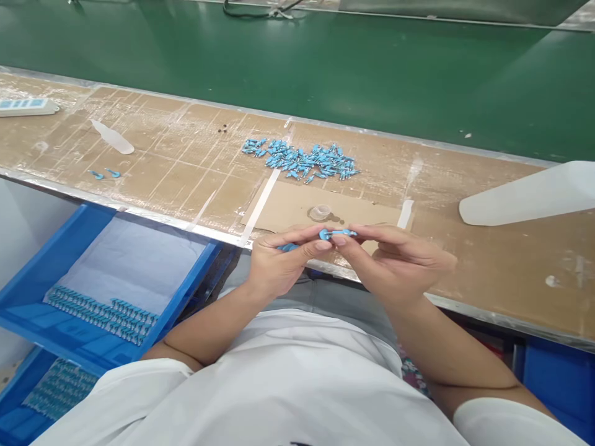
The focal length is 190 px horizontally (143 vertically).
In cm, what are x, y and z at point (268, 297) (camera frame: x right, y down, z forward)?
(-3.7, 12.1, 23.6)

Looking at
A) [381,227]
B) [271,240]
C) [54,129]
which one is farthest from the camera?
[54,129]

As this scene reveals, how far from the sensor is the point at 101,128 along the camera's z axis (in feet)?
0.988

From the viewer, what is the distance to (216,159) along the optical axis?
0.412m

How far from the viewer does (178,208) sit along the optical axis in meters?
0.361

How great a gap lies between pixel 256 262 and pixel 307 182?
0.886 feet

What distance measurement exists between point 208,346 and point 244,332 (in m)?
0.063

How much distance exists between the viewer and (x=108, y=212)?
1.641ft

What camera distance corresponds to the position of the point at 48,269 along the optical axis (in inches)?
15.68

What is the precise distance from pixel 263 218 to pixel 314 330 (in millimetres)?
260

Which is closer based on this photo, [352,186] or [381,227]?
[381,227]

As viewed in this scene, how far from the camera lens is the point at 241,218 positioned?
14.68 inches

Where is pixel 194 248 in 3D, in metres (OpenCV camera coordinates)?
(-0.318, 0.105, 0.547)

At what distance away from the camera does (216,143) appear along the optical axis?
42.6 cm

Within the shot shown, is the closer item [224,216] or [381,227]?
[381,227]

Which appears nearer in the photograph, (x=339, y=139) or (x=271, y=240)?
(x=271, y=240)

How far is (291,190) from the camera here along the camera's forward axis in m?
0.409

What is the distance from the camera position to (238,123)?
45.0cm

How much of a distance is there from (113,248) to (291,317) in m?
0.594

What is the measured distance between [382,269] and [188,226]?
332 millimetres

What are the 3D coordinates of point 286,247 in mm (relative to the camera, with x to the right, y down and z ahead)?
(-16, 40, 243)

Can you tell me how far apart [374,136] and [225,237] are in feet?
1.454

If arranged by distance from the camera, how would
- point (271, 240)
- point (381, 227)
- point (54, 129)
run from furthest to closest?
point (54, 129), point (271, 240), point (381, 227)
